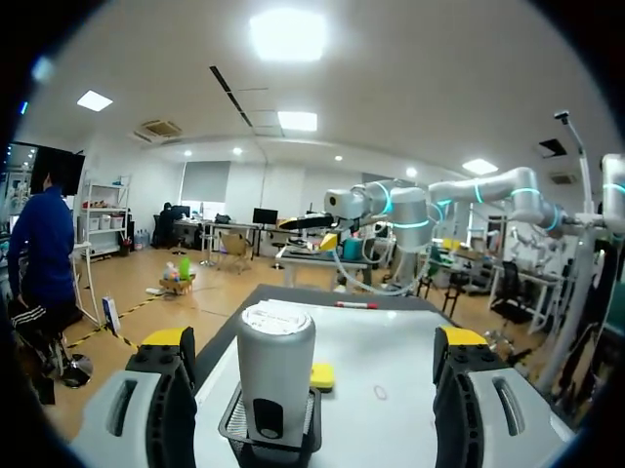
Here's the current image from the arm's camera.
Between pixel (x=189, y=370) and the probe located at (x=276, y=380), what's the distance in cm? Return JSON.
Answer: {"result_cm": 5}
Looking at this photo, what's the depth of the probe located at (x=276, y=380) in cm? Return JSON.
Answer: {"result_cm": 10}
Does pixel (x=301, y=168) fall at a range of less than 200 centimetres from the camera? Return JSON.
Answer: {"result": false}
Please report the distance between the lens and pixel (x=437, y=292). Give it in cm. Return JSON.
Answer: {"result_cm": 323}
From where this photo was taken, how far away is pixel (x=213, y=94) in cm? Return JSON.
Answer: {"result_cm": 197}
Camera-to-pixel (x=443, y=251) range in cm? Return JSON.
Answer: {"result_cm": 423}
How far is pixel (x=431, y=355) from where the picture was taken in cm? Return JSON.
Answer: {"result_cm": 36}
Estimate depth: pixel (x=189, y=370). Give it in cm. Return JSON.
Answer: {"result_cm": 7}
